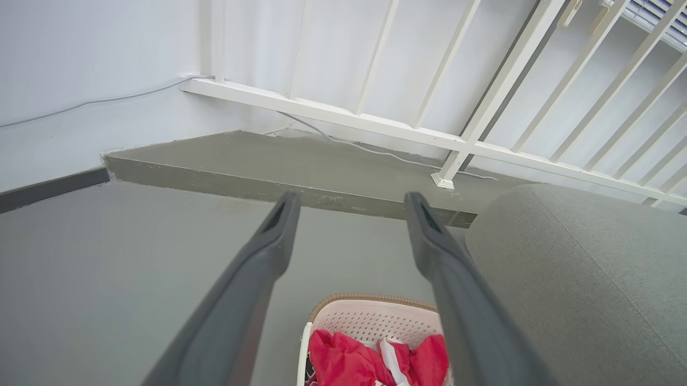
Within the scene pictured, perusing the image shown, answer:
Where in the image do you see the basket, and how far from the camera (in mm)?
(371, 317), 471 mm

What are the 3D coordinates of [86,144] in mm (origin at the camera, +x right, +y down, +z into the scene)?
(-567, -87, 554)

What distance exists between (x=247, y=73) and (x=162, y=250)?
1.720 feet

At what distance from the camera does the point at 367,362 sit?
41.3 cm

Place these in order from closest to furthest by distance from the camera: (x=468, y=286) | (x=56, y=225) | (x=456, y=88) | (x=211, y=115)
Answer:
(x=468, y=286), (x=56, y=225), (x=211, y=115), (x=456, y=88)

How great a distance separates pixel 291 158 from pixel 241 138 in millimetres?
176

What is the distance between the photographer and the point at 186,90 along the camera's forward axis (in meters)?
0.647

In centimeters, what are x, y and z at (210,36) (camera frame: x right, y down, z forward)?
(-31.0, -34.8, 60.5)

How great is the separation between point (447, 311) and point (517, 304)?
1.854 feet

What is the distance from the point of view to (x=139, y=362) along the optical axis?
15.58 inches

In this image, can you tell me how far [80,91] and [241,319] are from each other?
68.9 centimetres

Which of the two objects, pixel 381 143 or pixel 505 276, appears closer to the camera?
pixel 505 276

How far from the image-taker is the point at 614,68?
80.9cm

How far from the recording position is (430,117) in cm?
103.0

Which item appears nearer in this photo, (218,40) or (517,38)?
(218,40)

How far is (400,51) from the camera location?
879mm

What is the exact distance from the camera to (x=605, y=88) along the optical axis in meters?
0.851

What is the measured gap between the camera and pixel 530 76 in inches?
35.28
